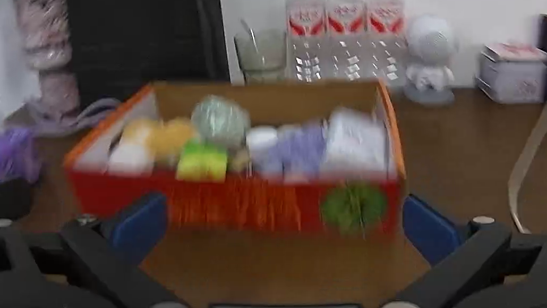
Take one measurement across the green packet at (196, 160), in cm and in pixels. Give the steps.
Physical span: about 5.2 cm
Edge pixels: (178, 158), (227, 165)
Apparent span = sqrt((227 - 178)^2 + (165 - 158)^2) = 49 px
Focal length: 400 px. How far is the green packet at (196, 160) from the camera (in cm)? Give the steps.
Distance = focal length * physical span / apparent span = 400 * 5.2 / 49 = 42.4 cm
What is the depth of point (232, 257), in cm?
32.7
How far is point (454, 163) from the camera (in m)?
0.435
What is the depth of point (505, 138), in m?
0.475
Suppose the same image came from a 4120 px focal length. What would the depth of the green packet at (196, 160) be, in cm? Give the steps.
Distance = focal length * physical span / apparent span = 4120 * 5.2 / 49 = 437.2 cm
